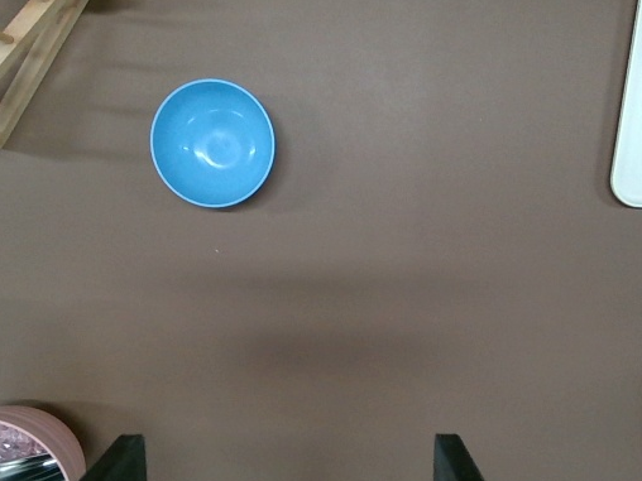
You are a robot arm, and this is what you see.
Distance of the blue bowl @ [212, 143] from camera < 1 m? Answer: yes
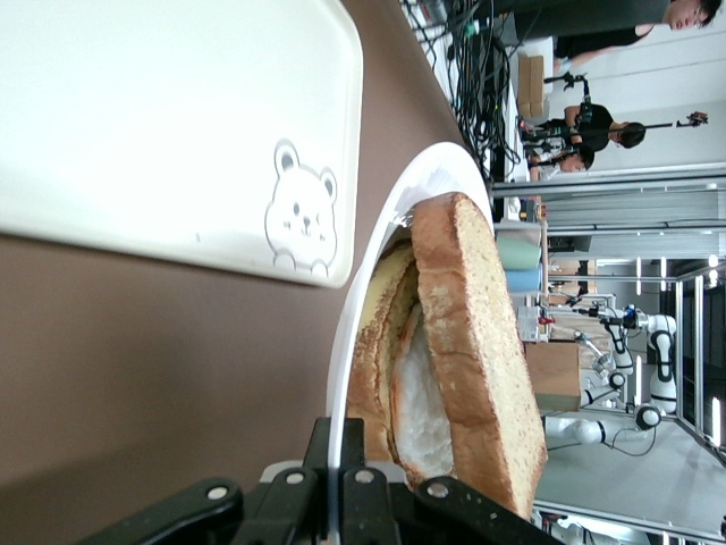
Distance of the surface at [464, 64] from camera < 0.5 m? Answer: no
